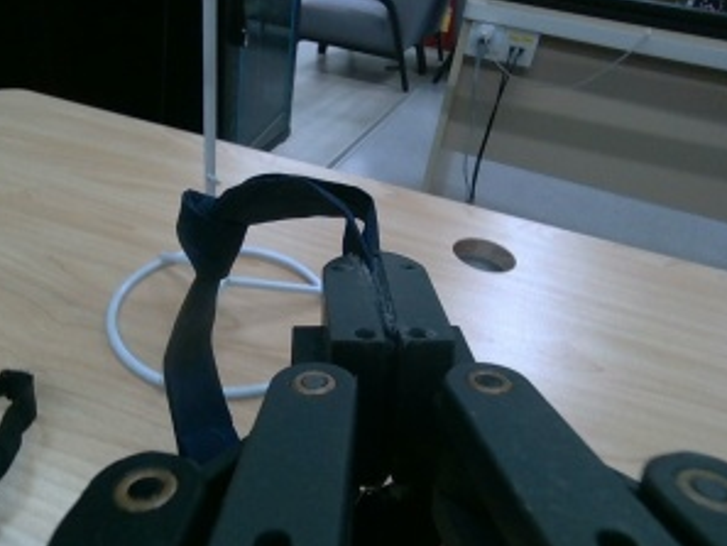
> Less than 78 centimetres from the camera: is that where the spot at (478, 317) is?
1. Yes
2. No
1.
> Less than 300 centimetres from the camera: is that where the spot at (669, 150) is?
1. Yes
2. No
1.
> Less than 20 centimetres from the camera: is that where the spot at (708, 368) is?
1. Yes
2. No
2.
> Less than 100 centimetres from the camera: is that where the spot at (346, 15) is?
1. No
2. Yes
1.
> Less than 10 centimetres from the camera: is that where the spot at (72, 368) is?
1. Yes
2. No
2.
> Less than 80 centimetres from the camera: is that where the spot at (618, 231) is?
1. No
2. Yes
1.
